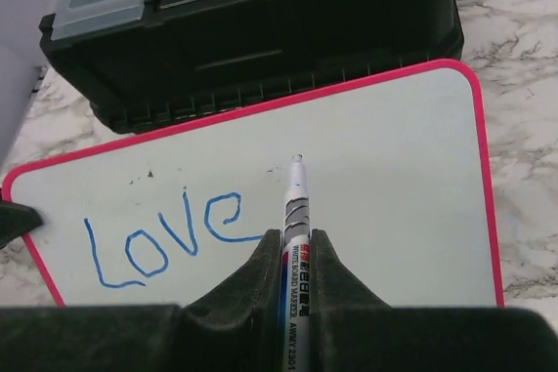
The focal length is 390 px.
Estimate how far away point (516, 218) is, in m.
0.39
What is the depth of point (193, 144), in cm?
26.4
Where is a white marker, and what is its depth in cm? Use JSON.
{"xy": [295, 209], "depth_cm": 14.7}
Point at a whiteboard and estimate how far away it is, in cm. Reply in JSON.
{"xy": [391, 198], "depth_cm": 26.7}
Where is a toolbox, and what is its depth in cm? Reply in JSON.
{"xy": [255, 21], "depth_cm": 33.7}
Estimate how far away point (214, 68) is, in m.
0.38
